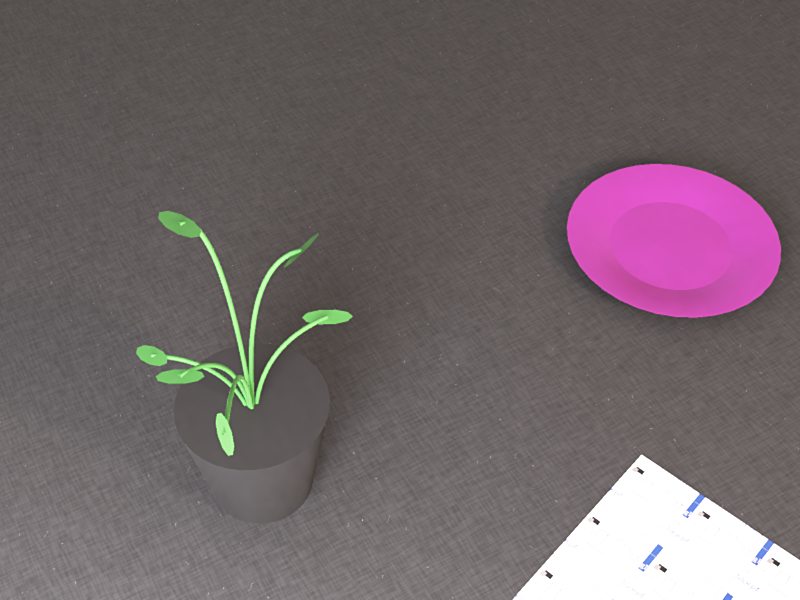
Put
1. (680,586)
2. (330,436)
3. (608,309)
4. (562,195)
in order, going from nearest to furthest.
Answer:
1. (680,586)
2. (330,436)
3. (608,309)
4. (562,195)

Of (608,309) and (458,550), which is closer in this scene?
(458,550)

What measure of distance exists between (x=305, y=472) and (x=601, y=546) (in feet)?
0.99

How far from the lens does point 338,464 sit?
1235mm

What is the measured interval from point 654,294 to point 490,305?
7.45 inches

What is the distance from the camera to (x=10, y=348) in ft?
4.37

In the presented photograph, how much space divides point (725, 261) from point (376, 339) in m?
0.43

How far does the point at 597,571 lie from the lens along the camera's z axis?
115.8cm

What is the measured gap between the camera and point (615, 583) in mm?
1150

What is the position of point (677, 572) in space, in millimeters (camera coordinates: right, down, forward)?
(269, 264, 1158)

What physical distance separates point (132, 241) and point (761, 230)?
2.483ft

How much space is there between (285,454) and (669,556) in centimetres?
39.2

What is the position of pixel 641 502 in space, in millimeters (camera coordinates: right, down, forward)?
(244, 205, 1209)

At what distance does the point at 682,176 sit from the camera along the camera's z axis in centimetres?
150.0

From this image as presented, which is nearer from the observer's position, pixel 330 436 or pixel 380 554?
pixel 380 554

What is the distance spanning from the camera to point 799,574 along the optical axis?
115.8 cm

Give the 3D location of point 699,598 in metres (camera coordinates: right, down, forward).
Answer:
(0.285, 0.284, 1.140)

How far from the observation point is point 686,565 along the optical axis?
3.816 feet

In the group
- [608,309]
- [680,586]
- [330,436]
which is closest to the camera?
[680,586]

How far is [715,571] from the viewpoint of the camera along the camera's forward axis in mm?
1159

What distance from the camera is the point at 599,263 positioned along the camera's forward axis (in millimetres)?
1406

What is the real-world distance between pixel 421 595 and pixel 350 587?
0.07 metres
